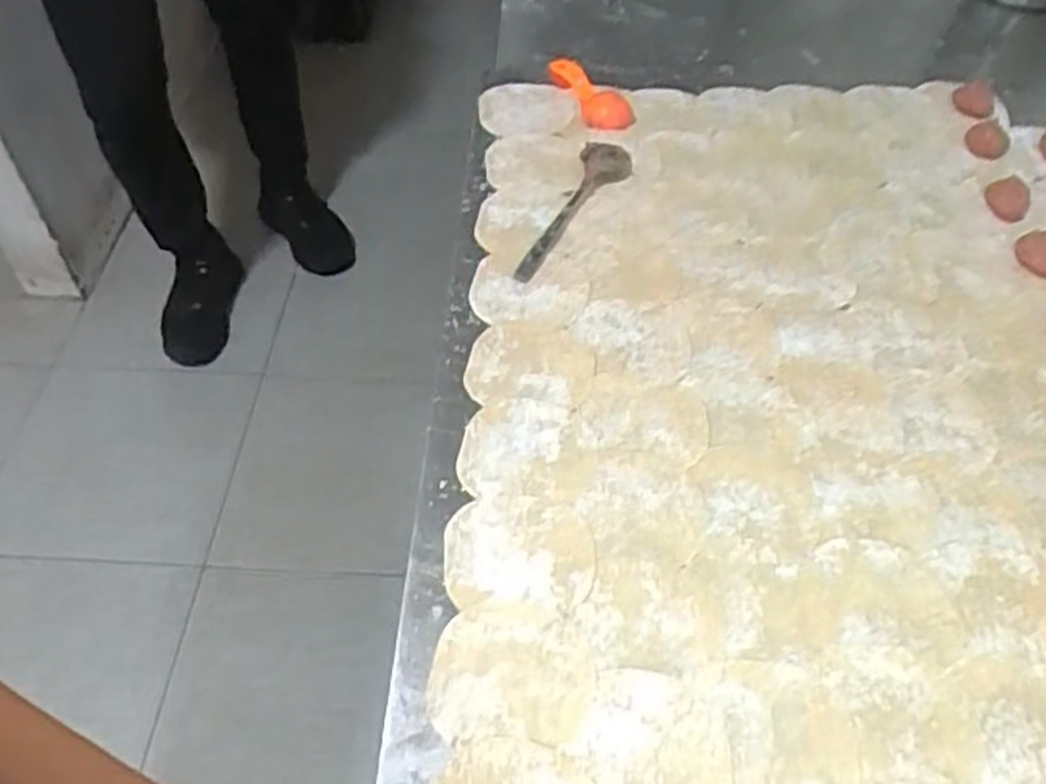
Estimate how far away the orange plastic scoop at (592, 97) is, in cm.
78.2
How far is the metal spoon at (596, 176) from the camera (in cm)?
68.0
